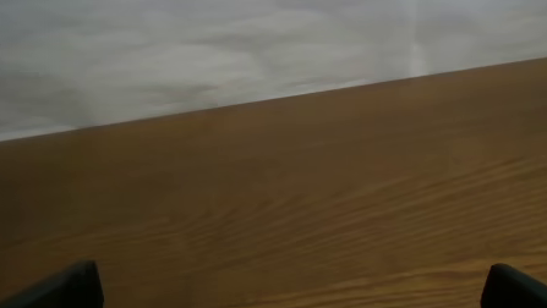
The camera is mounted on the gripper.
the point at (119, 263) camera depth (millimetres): 368
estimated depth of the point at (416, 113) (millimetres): 537
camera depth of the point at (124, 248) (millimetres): 385
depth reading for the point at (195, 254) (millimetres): 365
